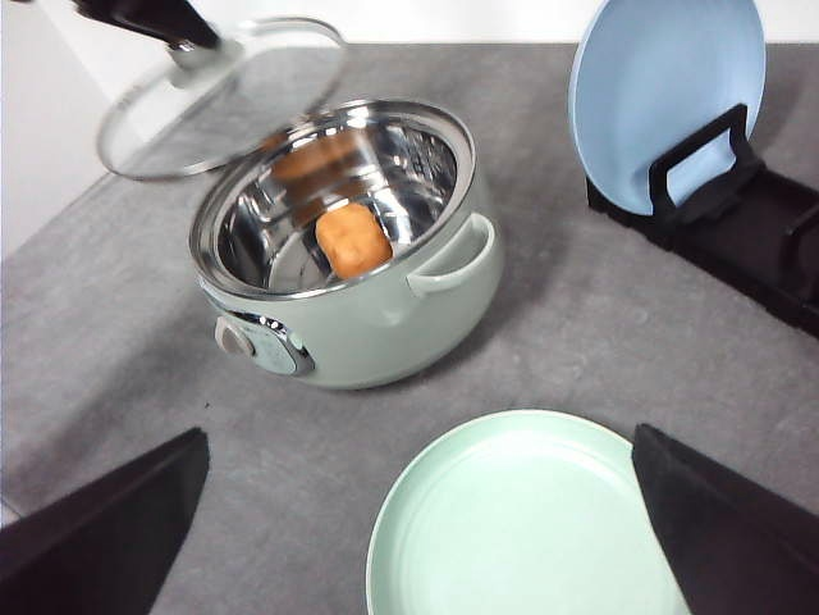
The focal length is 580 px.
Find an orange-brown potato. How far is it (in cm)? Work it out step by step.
Location: (351, 237)
Opposite edges: (326, 254), (378, 224)
Size in the image = √((378 − 326)² + (254 − 224)²) = 60 px
Actual size ≈ 5.0 cm
Distance = focal length × actual size / size in the image = 580 × 5.0 / 60 = 48.3 cm
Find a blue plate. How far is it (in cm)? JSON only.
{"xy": [663, 67], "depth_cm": 48.8}
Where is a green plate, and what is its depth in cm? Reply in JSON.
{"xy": [516, 518], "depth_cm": 38.2}
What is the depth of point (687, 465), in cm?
9.3
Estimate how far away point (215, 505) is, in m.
0.459
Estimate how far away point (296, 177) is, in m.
0.525
